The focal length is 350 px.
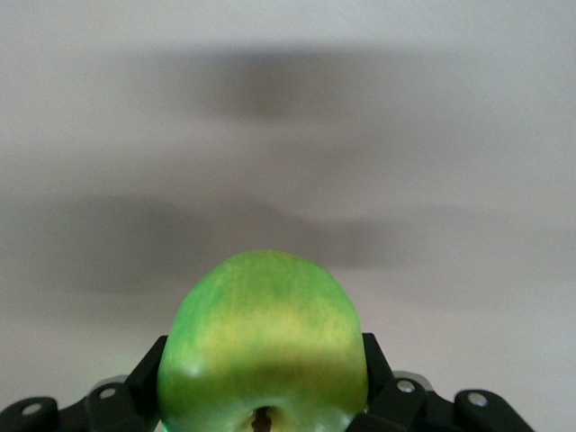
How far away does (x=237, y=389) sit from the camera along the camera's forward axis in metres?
0.102

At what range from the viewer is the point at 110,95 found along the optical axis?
7.39 inches

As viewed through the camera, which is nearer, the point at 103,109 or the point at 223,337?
the point at 223,337

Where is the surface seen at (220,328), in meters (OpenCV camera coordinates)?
(-0.021, 0.034, 0.107)

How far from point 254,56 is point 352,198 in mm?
95

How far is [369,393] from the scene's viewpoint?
0.398 feet

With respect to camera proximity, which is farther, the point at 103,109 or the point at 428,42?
the point at 103,109

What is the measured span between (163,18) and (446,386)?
0.330 m

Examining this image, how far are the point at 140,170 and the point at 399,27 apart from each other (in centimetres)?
16.1

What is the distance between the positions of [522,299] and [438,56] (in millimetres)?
177

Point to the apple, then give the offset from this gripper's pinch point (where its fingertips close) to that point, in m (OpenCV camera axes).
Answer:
(263,346), offset (0.003, -0.021, -0.059)

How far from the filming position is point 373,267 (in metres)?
0.234

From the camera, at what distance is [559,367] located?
271mm

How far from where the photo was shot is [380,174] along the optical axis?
0.657 feet

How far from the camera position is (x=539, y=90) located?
173mm

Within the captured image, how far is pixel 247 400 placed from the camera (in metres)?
0.103

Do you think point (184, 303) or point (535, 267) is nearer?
point (184, 303)

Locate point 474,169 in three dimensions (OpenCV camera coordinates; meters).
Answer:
(0.104, -0.027, 0.195)
